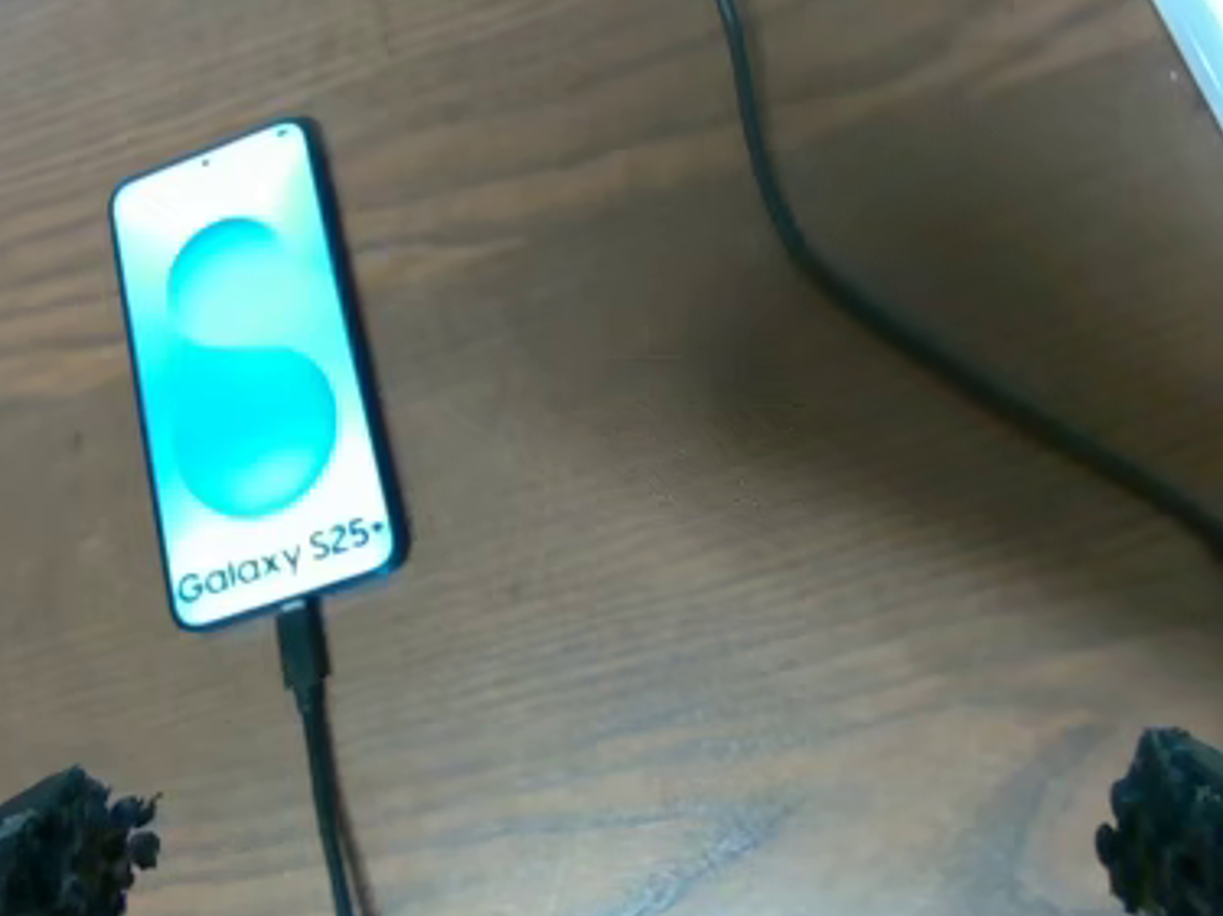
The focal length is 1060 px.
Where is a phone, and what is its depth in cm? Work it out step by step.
Pixel: (282, 526)
Opposite edges: (138, 397), (365, 348)
Size in pixels = √((365 − 138)² + (397 − 348)²) = 232 px
True size ≈ 7.5 cm
Depth = focal length × true size / size in pixels = 1060 × 7.5 / 232 = 34.3 cm
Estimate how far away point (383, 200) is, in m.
0.343
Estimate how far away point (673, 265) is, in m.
0.319
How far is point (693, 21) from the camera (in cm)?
33.8
